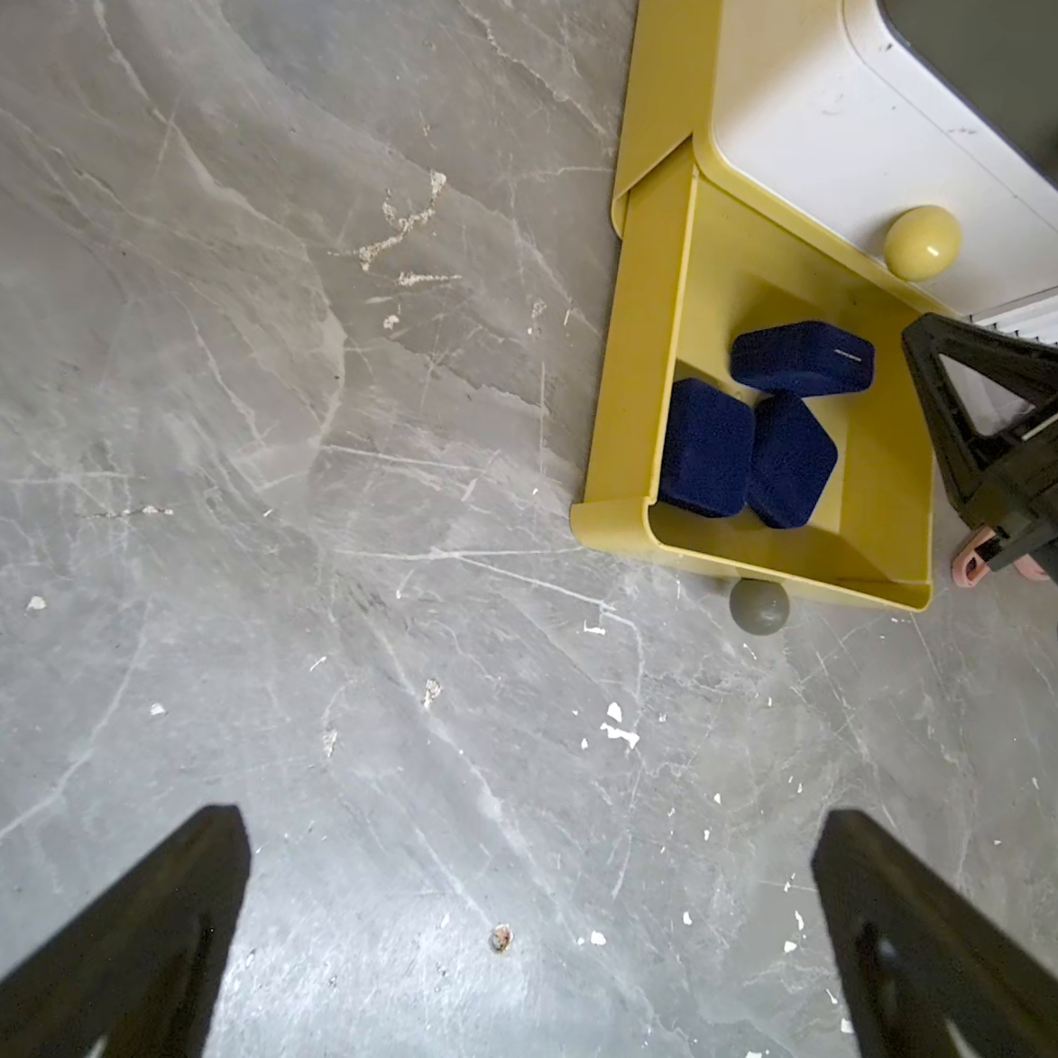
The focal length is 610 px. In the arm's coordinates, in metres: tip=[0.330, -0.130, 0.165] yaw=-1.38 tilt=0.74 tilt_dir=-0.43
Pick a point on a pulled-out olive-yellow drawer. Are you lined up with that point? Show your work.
Pulled-out olive-yellow drawer: pixel (629, 426)
Spot straight below the gripper: (328, 681)
Error right in the image ≈ 0.119 m
Error up in the image ≈ 0.099 m
Image right, in the arm's axes = (cos(yaw), sin(yaw)) = (cos(-1.38), sin(-1.38)) = (0.190, -0.982)
Image up, in the arm's axes = (-sin(yaw), cos(yaw)) = (0.982, 0.190)
Move = error right · image right + error up · image up = 0.119 · (0.190, -0.982) + 0.099 · (0.982, 0.190) = (0.120, -0.098) m
New position = tip + move = (0.330, -0.130) + (0.120, -0.098) = (0.450, -0.228) m
Length of the move = √(0.120² + (-0.098)²) = 0.155 m
Lined up (within 0.02 m)? 0.155 ≥ 0.02, so no
